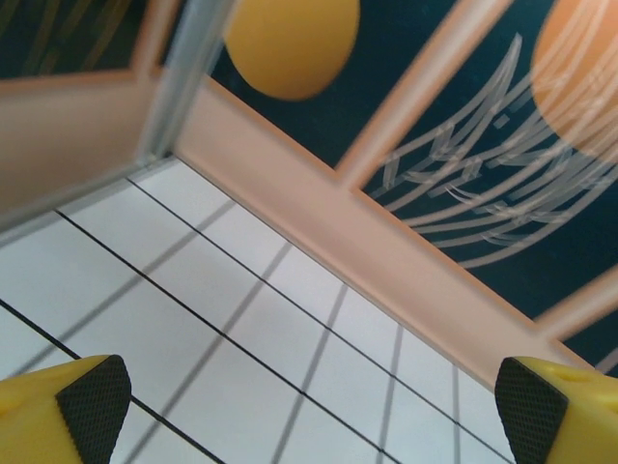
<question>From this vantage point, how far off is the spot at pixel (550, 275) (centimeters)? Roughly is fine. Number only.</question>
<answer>49</answer>
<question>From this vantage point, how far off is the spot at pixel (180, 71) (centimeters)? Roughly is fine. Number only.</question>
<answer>48</answer>
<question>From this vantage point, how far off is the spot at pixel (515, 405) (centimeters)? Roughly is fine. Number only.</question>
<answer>9</answer>
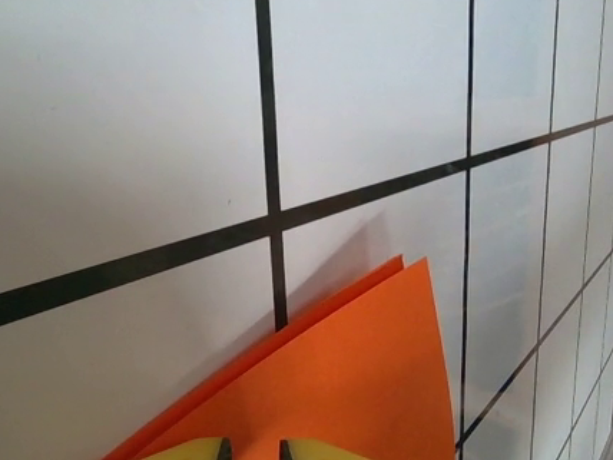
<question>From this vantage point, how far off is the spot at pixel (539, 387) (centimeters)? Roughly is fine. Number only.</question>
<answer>30</answer>
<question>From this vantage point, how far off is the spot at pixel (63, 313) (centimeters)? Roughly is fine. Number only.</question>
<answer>7</answer>
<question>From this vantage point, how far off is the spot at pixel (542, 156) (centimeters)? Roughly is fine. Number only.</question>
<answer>26</answer>
